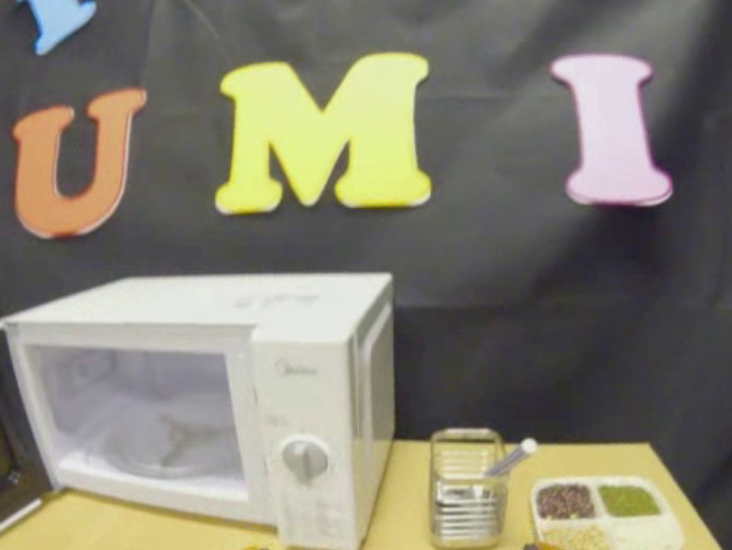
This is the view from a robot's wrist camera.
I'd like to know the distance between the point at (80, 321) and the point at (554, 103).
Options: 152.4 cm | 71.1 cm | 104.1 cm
71.1 cm
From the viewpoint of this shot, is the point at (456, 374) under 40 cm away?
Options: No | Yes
No
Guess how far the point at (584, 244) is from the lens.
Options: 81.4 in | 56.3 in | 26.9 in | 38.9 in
26.9 in
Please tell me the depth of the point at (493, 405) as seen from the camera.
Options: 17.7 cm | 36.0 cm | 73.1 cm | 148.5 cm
73.1 cm
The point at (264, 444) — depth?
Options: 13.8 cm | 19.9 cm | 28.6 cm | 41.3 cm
41.3 cm
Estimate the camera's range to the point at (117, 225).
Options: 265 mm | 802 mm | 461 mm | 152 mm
802 mm
